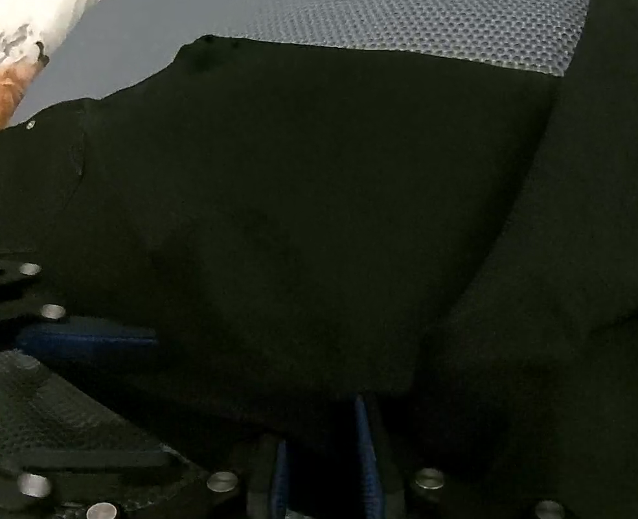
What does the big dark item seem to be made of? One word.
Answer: Fabric
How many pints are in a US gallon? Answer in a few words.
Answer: Eight pints
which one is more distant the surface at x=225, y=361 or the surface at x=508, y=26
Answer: It would be the surface at x=508, y=26.
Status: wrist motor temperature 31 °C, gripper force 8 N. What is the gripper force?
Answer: 8 N
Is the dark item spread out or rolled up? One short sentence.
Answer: It is spread out.
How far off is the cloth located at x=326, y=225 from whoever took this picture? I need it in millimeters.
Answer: About 152 millimeters from the camera.
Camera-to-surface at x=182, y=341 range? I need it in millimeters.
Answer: Roughly 144 millimeters.
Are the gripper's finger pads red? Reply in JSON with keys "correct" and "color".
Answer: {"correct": false, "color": "blue"}
